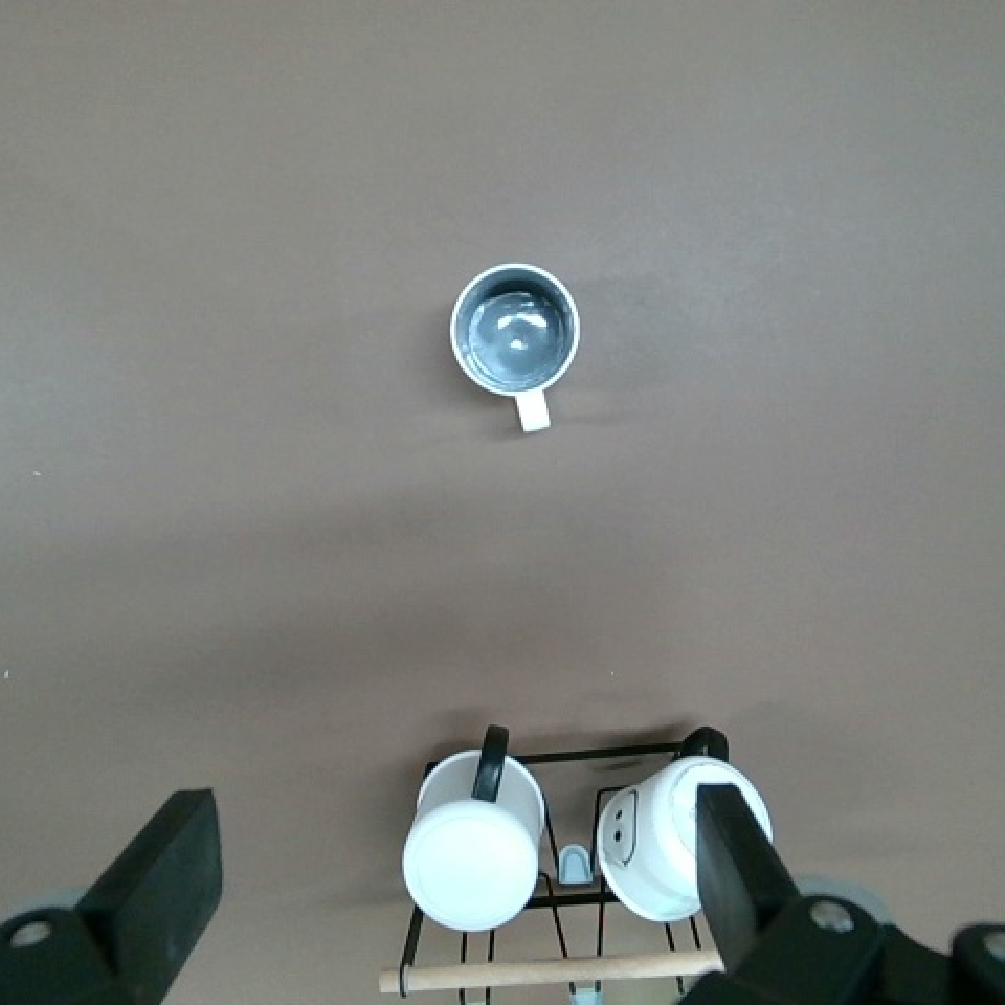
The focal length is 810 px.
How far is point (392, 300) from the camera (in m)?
0.608
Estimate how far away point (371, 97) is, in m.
0.585
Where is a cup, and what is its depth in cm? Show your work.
Pixel: (472, 849)
Edge pixels: (462, 930), (487, 731)
Span in the image = sqrt((487 - 462)^2 + (930 - 731)^2) = 201 px
Actual span ≈ 12.3 cm
Distance = focal length * actual span / span in the image = 810 * 12.3 / 201 = 49.6 cm
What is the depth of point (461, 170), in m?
0.592
